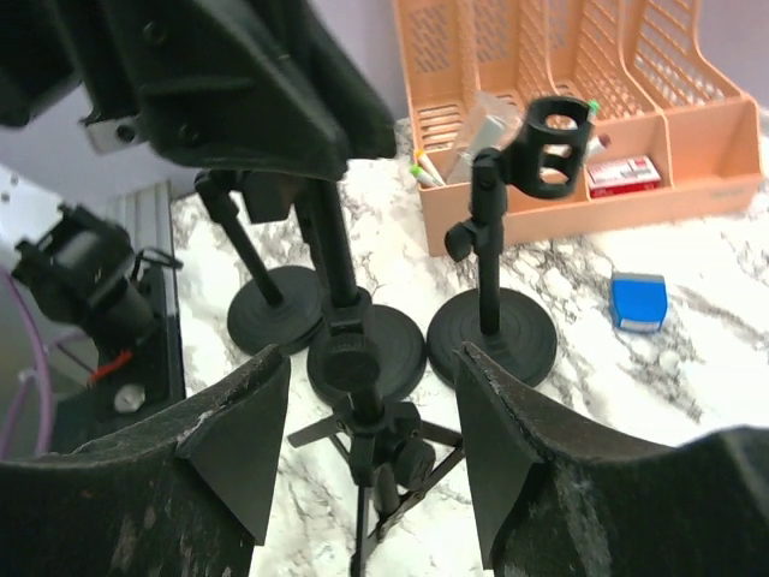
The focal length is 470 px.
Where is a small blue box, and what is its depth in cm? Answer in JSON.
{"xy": [637, 295], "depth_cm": 40.4}
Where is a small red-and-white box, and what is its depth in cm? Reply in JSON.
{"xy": [631, 174], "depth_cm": 47.3}
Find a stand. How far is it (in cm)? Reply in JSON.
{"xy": [388, 456], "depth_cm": 20.9}
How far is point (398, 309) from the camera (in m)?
0.47
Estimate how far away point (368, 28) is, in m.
0.65
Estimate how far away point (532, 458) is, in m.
0.07
